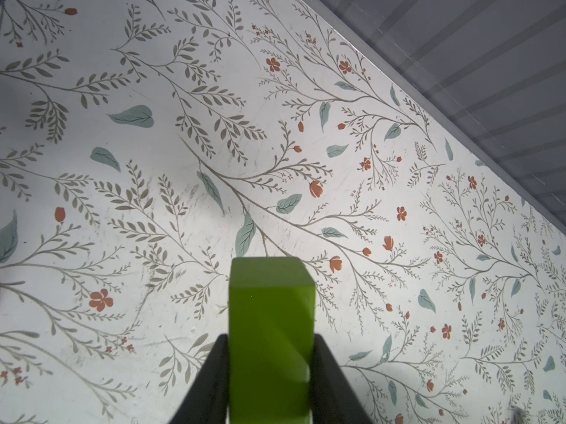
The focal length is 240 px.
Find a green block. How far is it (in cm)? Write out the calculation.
Pixel: (272, 285)
Edge pixels: (228, 341), (313, 341)
Apparent size = 313 - 228 = 85 px
Physical size ≈ 2.8 cm
Depth = focal length * physical size / apparent size = 240 * 2.8 / 85 = 7.9 cm
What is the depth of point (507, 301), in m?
0.334
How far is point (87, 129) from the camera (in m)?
0.182
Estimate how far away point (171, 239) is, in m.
0.192
